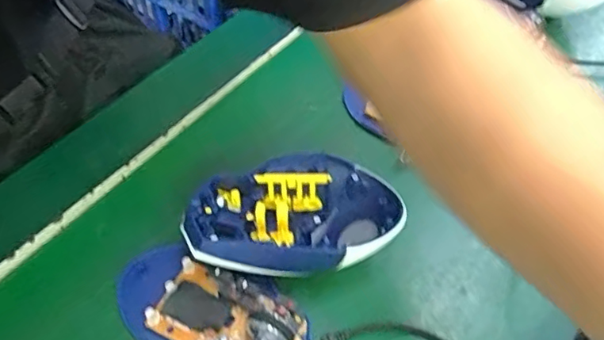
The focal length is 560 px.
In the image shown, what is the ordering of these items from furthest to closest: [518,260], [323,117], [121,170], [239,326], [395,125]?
[323,117] → [121,170] → [239,326] → [395,125] → [518,260]

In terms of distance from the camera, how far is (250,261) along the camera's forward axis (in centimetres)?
30.2

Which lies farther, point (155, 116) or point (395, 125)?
point (155, 116)

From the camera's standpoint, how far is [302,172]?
1.103 feet

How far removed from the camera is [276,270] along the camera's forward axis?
308mm

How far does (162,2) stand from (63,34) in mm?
302

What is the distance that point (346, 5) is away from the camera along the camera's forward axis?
227mm

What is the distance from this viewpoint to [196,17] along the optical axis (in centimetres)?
70.1

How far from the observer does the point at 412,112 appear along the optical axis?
0.776 ft

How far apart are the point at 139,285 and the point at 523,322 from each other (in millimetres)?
215

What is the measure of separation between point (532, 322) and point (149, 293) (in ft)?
0.701

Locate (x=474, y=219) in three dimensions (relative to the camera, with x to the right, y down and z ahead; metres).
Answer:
(0.068, 0.020, 0.224)

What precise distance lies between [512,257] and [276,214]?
0.507 ft

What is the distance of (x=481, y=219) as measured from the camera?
0.215 metres

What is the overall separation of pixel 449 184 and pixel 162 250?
0.178 m

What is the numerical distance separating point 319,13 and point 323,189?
13.5 cm

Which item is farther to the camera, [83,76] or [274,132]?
[83,76]

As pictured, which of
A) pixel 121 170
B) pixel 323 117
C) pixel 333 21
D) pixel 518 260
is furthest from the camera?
pixel 323 117

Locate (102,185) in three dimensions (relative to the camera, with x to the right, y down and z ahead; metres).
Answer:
(-0.129, 0.010, 0.359)

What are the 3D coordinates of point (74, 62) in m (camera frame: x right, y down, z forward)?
(-0.183, -0.087, 0.447)

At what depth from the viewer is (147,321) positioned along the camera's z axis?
11.62 inches

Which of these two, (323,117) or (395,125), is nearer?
(395,125)

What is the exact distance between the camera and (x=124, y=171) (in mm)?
370
